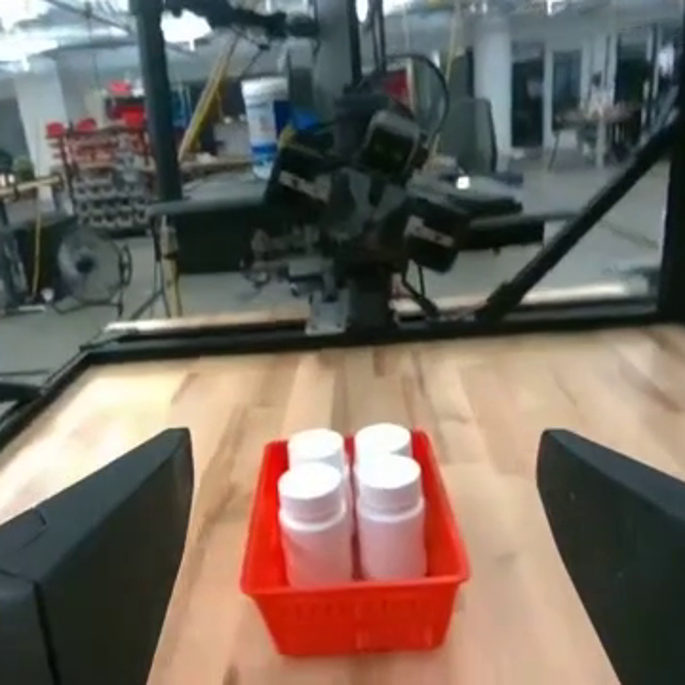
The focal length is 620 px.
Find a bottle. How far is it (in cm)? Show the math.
Pixel: (316, 520)
Endpoints: (280, 528), (350, 520)
Span in the image = sqrt((350 - 280)^2 + (528 - 520)^2) = 70 px
Real span ≈ 4.2 cm
Depth = focal length * real span / span in the image = 620 * 4.2 / 70 = 37.2 cm
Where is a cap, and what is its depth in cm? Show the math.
Pixel: (389, 474)
Endpoints: (358, 484), (419, 484)
Span in the image = 419 - 358 = 61 px
Real span ≈ 3.6 cm
Depth = focal length * real span / span in the image = 620 * 3.6 / 61 = 36.6 cm
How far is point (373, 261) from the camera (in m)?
0.737
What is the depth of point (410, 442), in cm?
40.1
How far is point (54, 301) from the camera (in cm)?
369.2
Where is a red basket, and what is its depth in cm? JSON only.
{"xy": [358, 617], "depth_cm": 32.5}
